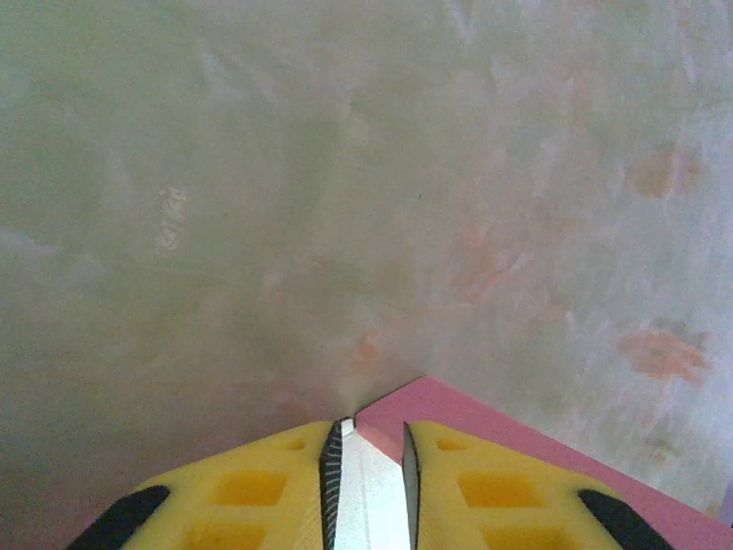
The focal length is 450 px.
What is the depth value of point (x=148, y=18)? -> Estimated at 7.5 cm.
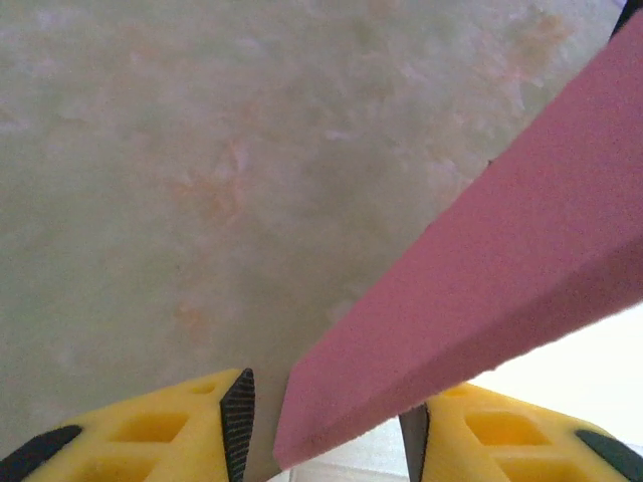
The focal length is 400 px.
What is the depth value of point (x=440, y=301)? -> Estimated at 6.6 cm.
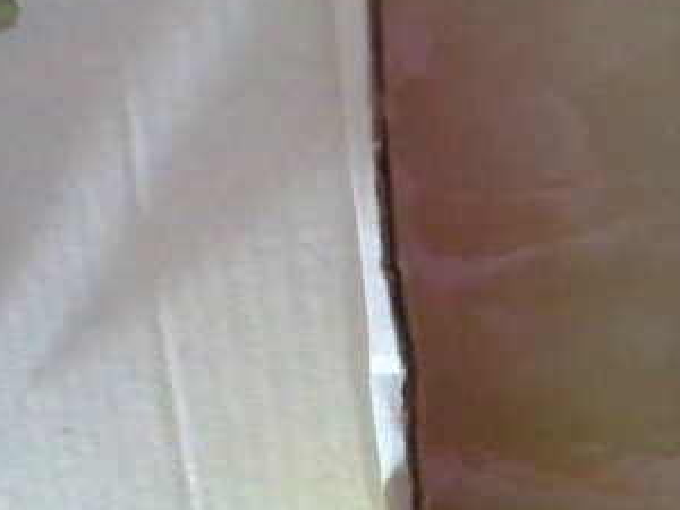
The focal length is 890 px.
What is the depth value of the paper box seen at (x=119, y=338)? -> Estimated at 11.3 cm.
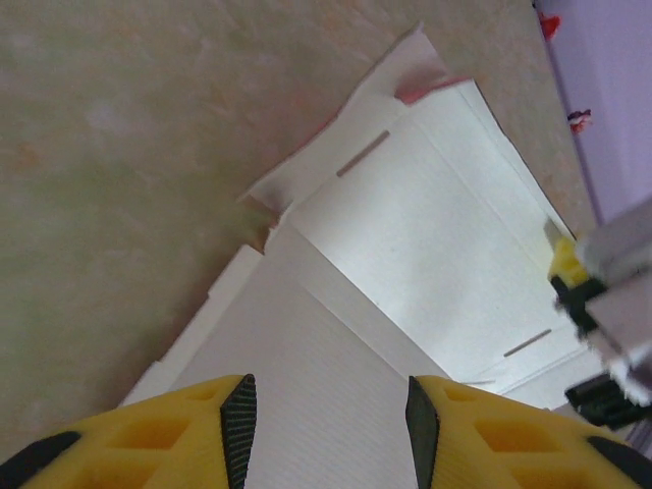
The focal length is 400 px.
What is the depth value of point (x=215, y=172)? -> Estimated at 23.9 cm.
